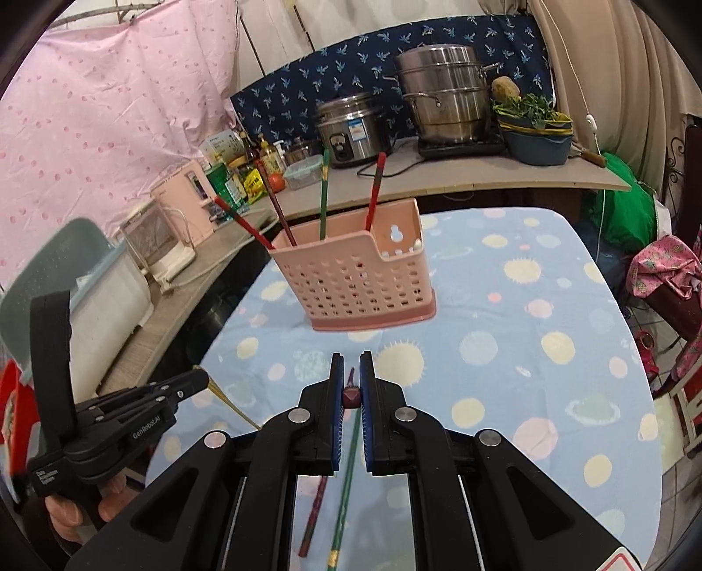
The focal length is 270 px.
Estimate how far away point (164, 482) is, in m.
0.043
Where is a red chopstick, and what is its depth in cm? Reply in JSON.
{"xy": [220, 203], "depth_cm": 26.4}
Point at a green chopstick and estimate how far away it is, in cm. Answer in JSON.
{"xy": [345, 490], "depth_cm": 22.1}
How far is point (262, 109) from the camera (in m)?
1.040
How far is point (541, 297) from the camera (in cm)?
30.9
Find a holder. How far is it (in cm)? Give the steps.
Position in the image: (347, 286)
Edge pixels: (340, 213), (364, 329)
Span in pixels = sqrt((364 - 340)**2 + (329 - 213)**2) = 118 px
True span ~ 16.0 cm
Depth = focal length * true span / span in pixels = 270 * 16.0 / 118 = 36.6 cm
